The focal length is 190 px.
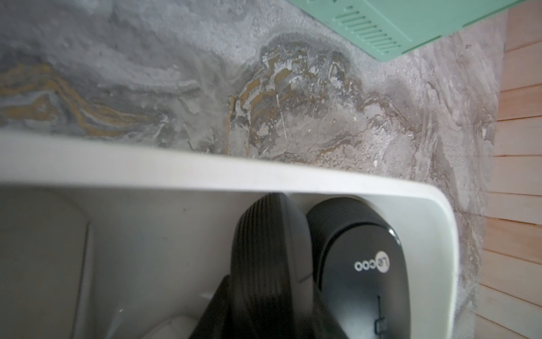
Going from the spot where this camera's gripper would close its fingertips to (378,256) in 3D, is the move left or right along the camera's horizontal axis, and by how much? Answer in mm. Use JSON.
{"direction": "right", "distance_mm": 58}

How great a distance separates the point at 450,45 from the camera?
0.227 meters

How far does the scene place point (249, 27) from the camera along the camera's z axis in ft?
0.332

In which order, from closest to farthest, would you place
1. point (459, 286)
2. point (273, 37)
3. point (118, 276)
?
1. point (118, 276)
2. point (273, 37)
3. point (459, 286)

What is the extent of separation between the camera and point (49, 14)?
0.220 feet

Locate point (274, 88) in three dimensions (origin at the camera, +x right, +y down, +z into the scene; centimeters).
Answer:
(0.5, -4.6, 11.1)

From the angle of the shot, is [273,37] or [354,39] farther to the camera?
[354,39]

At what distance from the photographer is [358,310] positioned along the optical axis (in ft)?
0.303

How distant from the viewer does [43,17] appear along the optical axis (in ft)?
0.218

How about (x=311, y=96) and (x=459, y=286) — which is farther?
(x=459, y=286)

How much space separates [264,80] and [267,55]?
1.3 centimetres

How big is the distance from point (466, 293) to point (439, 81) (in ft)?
1.167

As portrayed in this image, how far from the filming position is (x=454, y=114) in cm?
25.0

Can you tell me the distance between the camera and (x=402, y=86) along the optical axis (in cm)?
18.0

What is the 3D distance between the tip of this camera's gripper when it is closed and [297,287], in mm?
38

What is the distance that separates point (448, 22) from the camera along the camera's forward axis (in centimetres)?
11.4

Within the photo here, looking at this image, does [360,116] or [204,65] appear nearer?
[204,65]

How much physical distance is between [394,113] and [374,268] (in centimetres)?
14.1

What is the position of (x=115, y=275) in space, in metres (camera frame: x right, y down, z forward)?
(-0.064, 0.040, 0.080)

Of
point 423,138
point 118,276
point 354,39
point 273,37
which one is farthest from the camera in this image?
point 423,138

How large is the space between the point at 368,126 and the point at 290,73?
0.086 m

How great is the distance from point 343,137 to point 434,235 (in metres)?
0.078

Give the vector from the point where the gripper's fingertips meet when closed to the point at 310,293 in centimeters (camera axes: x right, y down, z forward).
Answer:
(1.5, -1.2, -3.0)

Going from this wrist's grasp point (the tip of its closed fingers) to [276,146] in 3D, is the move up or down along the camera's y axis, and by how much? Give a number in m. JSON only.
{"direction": "up", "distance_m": 0.065}

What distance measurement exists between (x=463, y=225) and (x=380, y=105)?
0.953 feet

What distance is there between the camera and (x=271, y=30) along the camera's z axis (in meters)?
0.108

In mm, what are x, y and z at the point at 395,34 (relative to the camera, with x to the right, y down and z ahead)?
(86, -86, 125)
